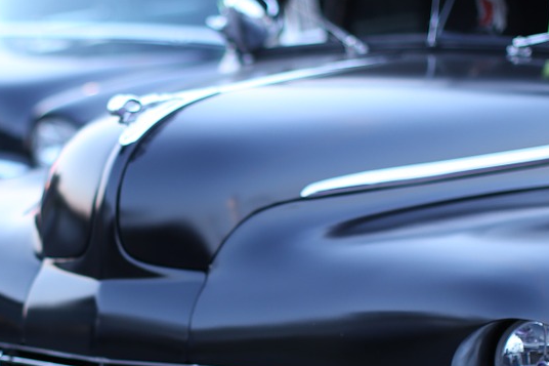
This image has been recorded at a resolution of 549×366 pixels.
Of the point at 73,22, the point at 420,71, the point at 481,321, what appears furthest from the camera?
the point at 73,22

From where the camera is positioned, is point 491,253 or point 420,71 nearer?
point 491,253

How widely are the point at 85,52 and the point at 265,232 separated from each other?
11.5 ft

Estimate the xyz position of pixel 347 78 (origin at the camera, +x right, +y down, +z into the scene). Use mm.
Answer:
(181, -260, 3810)

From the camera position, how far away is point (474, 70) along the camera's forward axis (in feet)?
12.7

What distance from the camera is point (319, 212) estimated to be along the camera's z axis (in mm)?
3079

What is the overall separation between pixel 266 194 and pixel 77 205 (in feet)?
1.35

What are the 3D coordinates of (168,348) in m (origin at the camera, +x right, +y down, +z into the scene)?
(-0.20, 0.31, 2.88)

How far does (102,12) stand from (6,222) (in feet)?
11.5

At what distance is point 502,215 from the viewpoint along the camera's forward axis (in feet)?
10.1

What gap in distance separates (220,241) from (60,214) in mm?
400

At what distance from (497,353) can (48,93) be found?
354cm

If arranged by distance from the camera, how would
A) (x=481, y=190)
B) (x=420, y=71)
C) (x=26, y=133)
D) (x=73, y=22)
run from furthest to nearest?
(x=73, y=22) → (x=26, y=133) → (x=420, y=71) → (x=481, y=190)

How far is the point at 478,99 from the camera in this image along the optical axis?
3.54 meters

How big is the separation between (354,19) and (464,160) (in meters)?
1.45

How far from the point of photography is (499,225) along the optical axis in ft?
9.93

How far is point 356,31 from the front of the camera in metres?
4.62

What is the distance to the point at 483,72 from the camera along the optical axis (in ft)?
12.6

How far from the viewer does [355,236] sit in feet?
9.87

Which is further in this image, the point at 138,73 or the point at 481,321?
the point at 138,73

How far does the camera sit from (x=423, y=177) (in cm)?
321

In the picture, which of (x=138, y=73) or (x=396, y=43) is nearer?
(x=396, y=43)

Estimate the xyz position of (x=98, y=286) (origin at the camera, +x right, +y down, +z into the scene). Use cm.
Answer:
(-35, 21, 303)
